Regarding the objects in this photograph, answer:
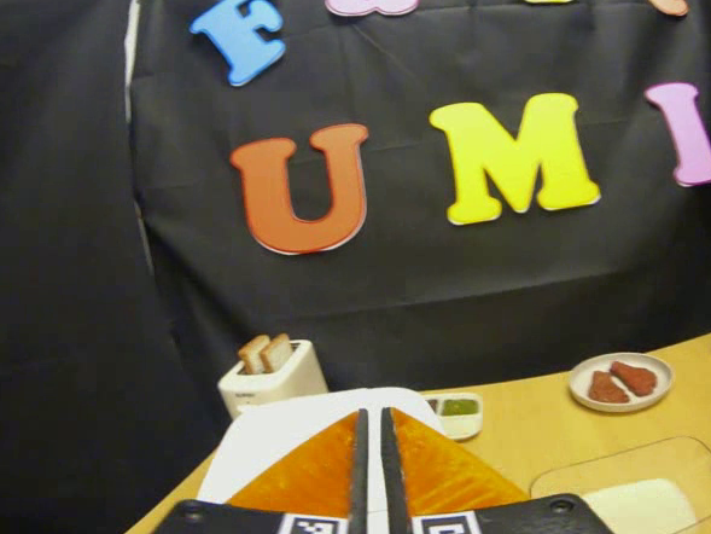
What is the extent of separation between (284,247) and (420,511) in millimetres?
770

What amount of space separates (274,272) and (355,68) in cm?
54.9

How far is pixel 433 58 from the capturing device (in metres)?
0.729

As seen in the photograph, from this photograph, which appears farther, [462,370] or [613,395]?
[462,370]

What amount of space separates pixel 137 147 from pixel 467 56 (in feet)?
2.756

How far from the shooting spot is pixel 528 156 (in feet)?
2.342

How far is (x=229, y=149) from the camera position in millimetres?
823

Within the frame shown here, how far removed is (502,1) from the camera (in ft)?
2.162

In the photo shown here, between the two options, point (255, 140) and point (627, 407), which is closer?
point (627, 407)

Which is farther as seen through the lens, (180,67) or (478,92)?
(180,67)

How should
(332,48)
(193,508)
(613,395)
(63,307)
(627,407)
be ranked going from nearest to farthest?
(193,508) → (627,407) → (613,395) → (63,307) → (332,48)

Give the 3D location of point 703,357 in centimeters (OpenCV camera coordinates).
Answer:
(66.6, 21.8, 50.0)

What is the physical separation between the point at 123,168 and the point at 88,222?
182 mm

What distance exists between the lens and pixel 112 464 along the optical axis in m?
0.632

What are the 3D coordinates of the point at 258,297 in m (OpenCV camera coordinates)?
(-0.214, 0.079, 0.834)

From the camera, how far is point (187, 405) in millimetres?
854

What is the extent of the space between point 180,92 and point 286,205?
458 millimetres

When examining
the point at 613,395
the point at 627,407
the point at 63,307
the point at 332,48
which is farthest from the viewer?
the point at 332,48

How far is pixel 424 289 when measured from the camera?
0.784m

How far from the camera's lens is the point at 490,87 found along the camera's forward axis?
715 mm

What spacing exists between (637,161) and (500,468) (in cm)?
72.7

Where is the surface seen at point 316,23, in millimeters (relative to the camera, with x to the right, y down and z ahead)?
(-107, -660, 754)

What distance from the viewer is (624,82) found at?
1.984 ft
